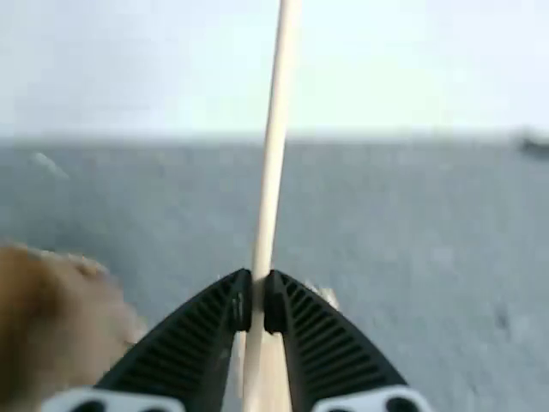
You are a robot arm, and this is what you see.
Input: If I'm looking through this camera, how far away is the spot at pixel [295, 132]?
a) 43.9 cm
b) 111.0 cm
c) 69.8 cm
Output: a) 43.9 cm
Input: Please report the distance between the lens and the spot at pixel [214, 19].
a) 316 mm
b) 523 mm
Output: a) 316 mm
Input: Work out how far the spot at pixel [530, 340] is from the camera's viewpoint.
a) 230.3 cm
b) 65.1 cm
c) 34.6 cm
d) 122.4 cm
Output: c) 34.6 cm
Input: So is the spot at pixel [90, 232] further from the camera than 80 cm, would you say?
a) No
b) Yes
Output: a) No
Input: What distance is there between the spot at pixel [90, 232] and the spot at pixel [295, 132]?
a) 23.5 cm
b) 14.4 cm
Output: a) 23.5 cm
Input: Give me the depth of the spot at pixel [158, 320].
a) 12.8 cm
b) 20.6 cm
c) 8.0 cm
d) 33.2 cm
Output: d) 33.2 cm
